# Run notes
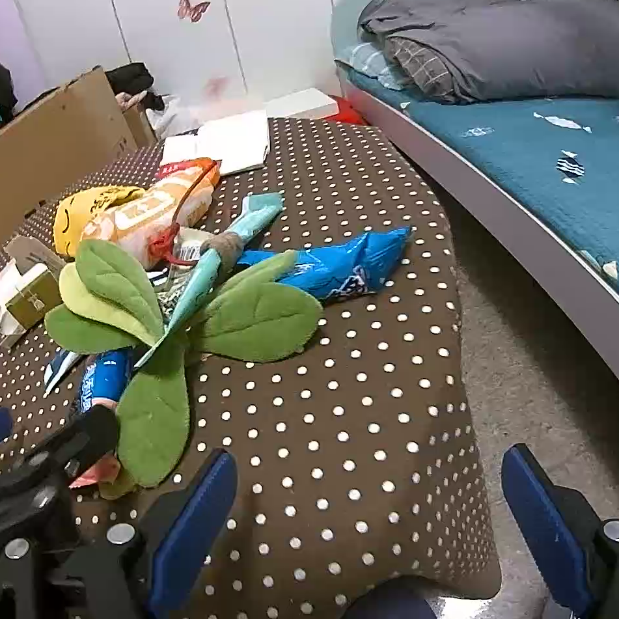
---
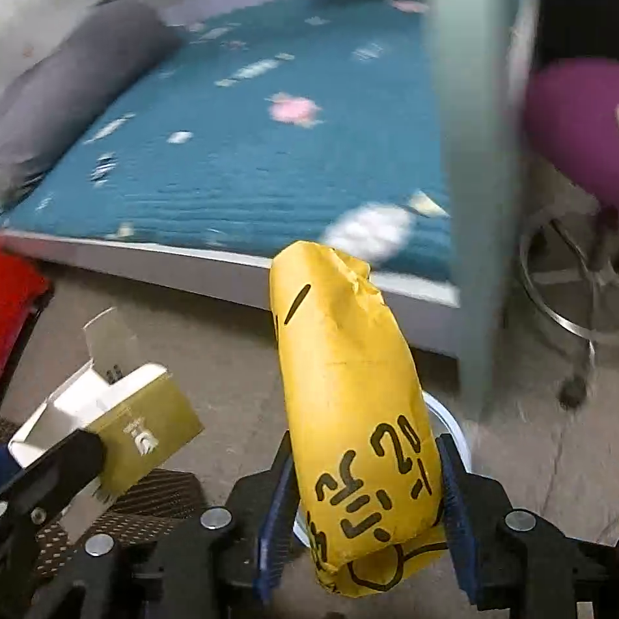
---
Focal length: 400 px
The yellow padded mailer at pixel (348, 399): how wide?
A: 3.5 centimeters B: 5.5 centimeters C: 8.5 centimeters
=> A
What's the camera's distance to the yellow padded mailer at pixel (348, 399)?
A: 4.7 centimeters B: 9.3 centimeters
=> B
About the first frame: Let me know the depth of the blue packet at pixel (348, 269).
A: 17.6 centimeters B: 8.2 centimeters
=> A
